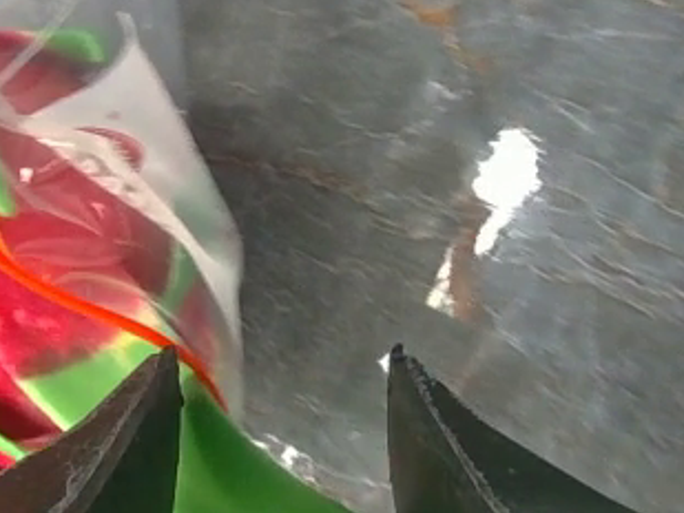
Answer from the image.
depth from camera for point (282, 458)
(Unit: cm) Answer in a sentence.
The camera sees point (282, 458) at a depth of 23.4 cm.
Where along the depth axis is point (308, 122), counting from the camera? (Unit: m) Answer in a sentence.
The depth of point (308, 122) is 0.233 m.
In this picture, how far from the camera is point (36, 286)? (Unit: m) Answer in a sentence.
From the lens, point (36, 286) is about 0.165 m away.
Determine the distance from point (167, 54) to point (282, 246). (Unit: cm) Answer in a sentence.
Measured point to point, point (167, 54) and point (282, 246) are 7.0 cm apart.
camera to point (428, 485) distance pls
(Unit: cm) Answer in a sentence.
Point (428, 485) is at a depth of 10.8 cm.
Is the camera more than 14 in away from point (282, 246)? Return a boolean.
False
